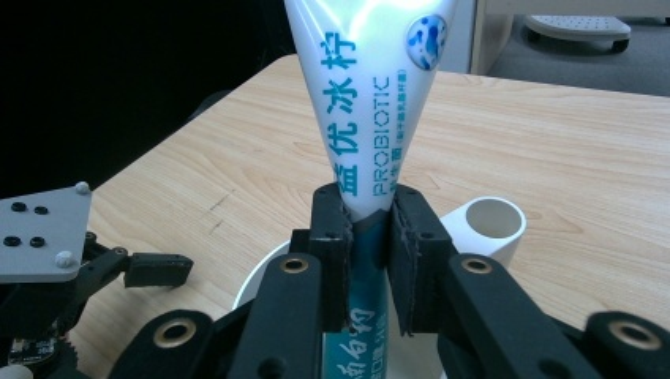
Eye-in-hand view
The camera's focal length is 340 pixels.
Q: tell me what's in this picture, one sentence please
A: black gripper jaws are holding a white and teal toothpaste tube over a light wood-look table, with a white round object and a white hollow cylinder behind it.
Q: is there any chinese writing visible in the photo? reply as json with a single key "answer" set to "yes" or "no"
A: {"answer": "yes"}
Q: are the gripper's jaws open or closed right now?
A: they're closed around an object.
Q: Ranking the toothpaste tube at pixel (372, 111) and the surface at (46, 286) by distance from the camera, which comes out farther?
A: The surface at (46, 286)
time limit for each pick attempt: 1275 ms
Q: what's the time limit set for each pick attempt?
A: it's set to 1275 ms.
